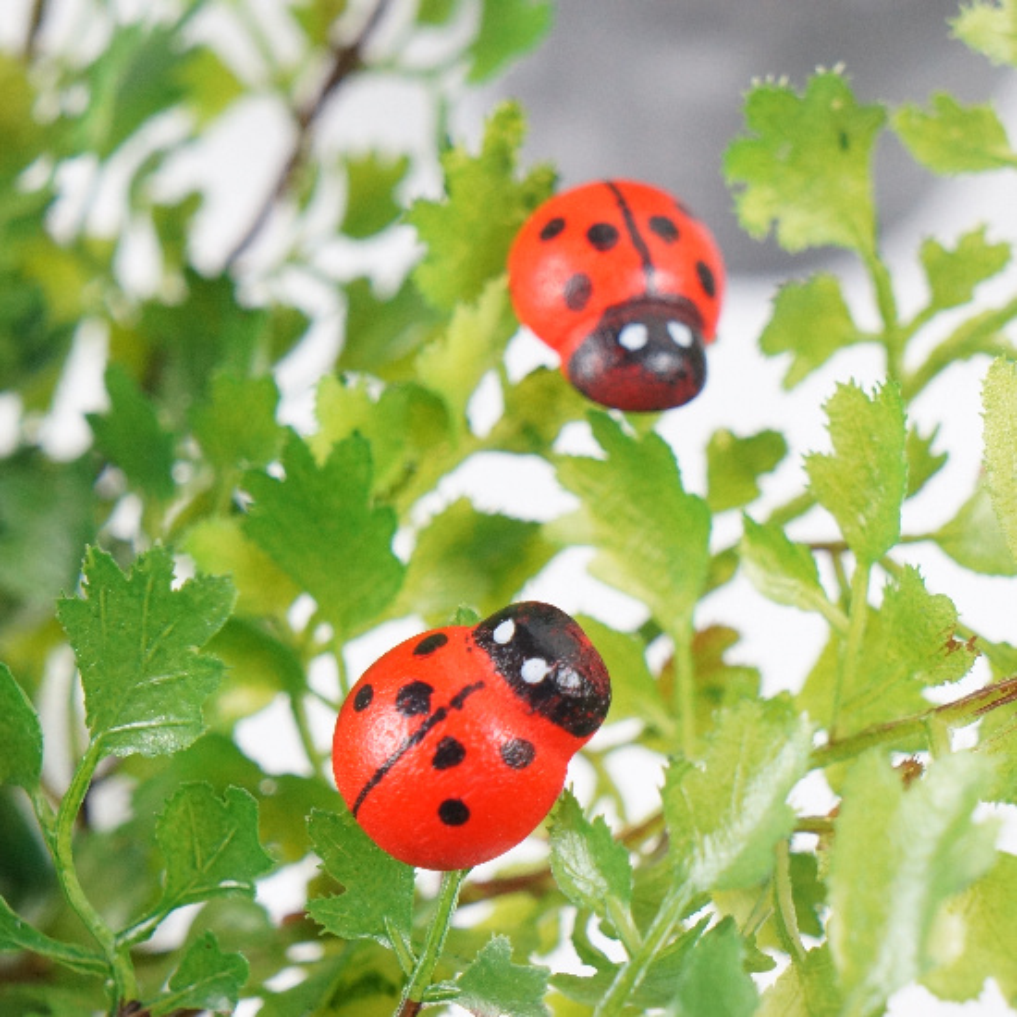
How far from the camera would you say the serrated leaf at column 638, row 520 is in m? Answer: 0.087 m
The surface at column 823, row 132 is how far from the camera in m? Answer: 0.089 m
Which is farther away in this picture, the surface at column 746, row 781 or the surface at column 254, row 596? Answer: the surface at column 254, row 596
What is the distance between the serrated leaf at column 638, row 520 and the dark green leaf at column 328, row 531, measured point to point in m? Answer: 0.015 m
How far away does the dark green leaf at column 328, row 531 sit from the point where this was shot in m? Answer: 0.083 m
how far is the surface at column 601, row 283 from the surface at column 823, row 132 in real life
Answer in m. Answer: 0.014 m
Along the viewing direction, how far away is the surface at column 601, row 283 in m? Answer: 0.096 m
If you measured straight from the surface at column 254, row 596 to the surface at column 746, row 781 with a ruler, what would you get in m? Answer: 0.031 m
